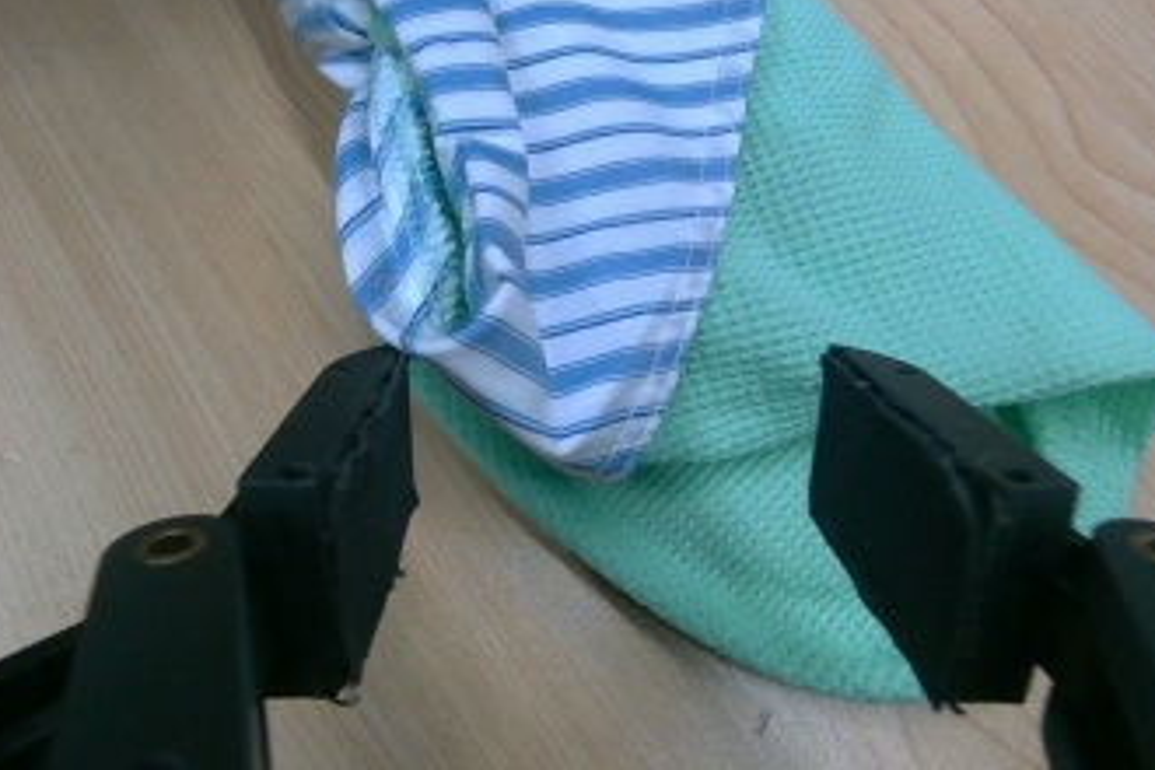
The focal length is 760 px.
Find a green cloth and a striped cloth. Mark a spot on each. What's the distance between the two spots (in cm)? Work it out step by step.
Green cloth: at (887, 257), depth ≈ 13.6 cm
Striped cloth: at (537, 54), depth ≈ 13.6 cm
Gap in the image plane ≈ 7.3 cm
Depth gap = 13.6 - 13.6 = 0.0 cm
Straight-line distance = √(gap in the image plane² + depth gap²) = √(7.3² + 0.0²) = 7.3 cm
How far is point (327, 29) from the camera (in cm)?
14.9
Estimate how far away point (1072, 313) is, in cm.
13.6
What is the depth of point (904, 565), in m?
0.08
